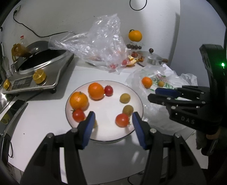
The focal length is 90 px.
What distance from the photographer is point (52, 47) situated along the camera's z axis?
12.01 inches

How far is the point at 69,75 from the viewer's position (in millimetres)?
337

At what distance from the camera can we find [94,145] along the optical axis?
0.473 ft

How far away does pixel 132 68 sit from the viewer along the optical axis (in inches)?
17.10

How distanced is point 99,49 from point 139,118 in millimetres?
332

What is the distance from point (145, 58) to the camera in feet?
1.398

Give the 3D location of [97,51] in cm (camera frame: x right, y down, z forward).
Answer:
(-6.5, -17.6, 34.5)

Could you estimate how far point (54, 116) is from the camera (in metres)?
0.182

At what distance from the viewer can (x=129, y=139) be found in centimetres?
15.9

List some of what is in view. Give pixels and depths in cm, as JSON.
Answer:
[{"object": "white plate", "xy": [109, 105], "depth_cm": 22.1}, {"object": "cherry tomato", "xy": [108, 90], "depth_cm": 23.5}, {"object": "small yellow fruit", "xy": [128, 110], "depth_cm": 18.5}]

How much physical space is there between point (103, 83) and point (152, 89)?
0.181 metres

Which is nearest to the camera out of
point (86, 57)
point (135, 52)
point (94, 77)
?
point (94, 77)

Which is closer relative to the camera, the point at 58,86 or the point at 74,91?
the point at 74,91

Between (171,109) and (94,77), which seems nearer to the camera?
(171,109)

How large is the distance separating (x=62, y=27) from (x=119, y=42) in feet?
1.474

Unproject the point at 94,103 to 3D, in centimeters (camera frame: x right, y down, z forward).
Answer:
(-4.7, 3.0, 22.0)

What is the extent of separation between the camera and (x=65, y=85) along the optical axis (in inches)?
11.10

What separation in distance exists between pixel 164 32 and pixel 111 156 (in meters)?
1.005
